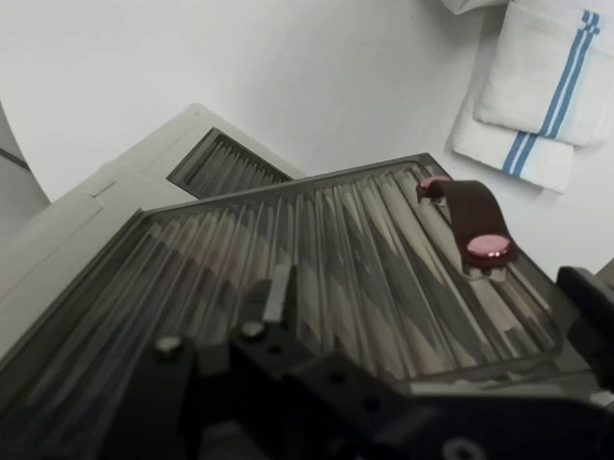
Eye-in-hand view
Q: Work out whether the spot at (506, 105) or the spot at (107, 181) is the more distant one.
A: the spot at (506, 105)
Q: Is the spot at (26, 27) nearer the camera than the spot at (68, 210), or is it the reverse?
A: the spot at (68, 210)
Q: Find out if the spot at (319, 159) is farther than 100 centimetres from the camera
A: no
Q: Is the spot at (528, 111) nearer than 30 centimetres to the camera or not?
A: no
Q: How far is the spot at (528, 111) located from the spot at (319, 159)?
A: 26.8 centimetres
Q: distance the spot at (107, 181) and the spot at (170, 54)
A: 29.5 centimetres
